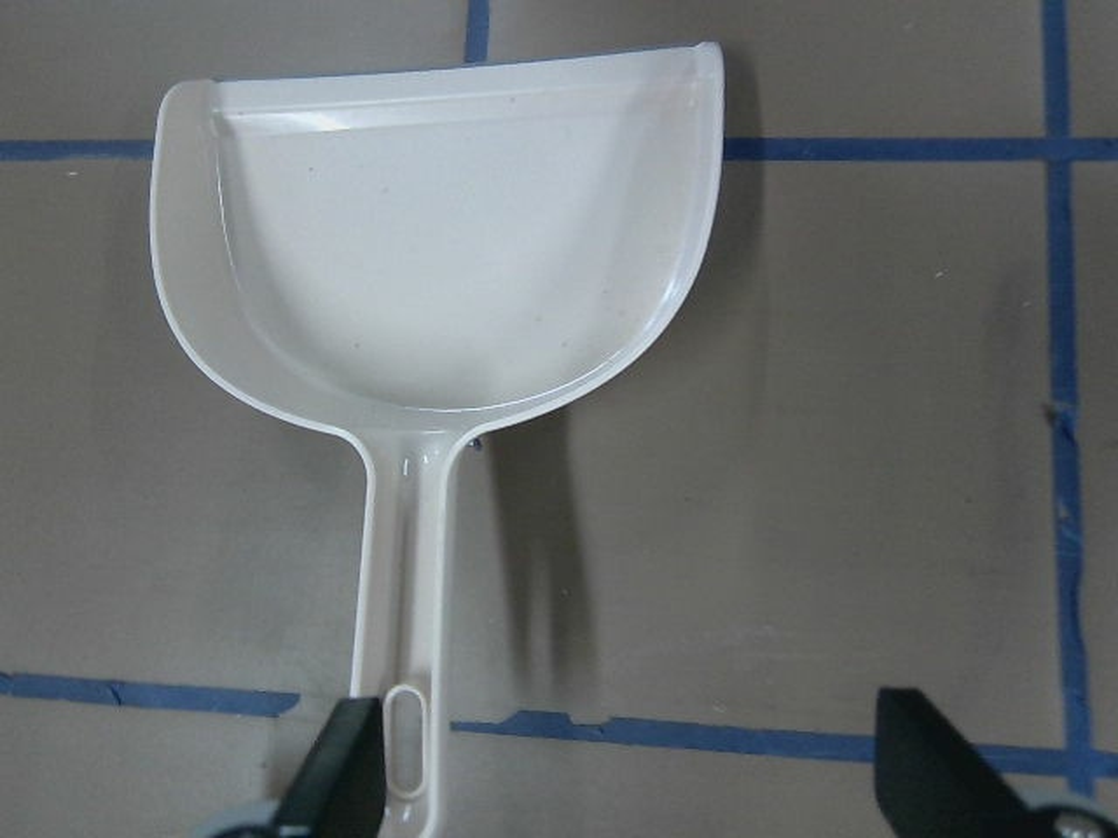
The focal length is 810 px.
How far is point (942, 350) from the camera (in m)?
0.30
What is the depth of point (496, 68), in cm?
32.3
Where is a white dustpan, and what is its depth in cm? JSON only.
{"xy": [406, 261], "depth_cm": 32.4}
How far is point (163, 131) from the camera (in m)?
0.32
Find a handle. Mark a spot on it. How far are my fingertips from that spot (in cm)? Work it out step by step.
Where the fingertips would meet: pixel (622, 711), depth ≈ 16.0 cm
Handle: pixel (402, 585), depth ≈ 25.8 cm
Ahead = object depth - fingertip depth = 25.8 - 16.0 = 9.8 cm
Right of the fingertips ≈ -6.3 cm
Down from the fingertips ≈ -0.5 cm
Total distance = √(ahead² + right² + down²) = √(9.8² + (-6.3)² + (-0.5)²) = 11.7 cm
